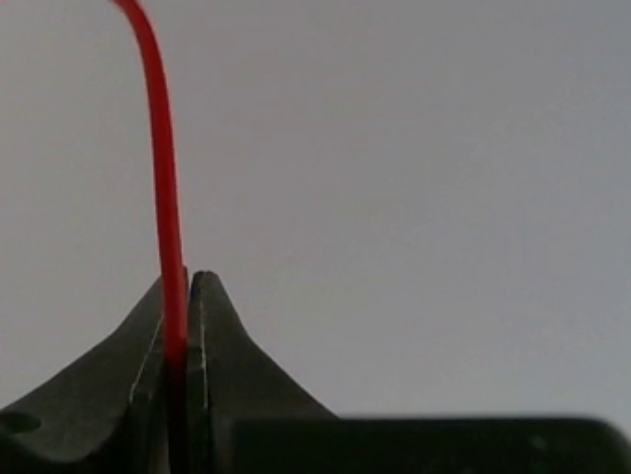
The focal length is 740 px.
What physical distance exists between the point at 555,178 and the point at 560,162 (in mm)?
14

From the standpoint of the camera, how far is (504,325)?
24.27 inches

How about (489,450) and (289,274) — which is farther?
(289,274)

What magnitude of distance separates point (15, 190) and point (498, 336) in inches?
16.66

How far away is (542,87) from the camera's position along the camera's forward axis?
572 millimetres

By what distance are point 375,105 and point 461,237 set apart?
125 mm

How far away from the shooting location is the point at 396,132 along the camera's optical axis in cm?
58.4

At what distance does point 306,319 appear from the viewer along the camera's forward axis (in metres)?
0.625

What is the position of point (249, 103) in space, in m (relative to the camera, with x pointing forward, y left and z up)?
(0.583, 0.053, 0.107)

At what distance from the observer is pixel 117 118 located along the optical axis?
0.591 m

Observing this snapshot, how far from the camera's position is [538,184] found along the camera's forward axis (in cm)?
59.0

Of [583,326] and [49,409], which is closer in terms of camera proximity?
[49,409]

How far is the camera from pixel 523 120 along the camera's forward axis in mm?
579

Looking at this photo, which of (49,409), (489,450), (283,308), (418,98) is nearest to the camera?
(489,450)

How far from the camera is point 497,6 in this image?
0.558 meters

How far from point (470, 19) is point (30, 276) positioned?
1.395 feet

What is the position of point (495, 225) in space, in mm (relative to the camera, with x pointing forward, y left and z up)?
(599, -139, 10)
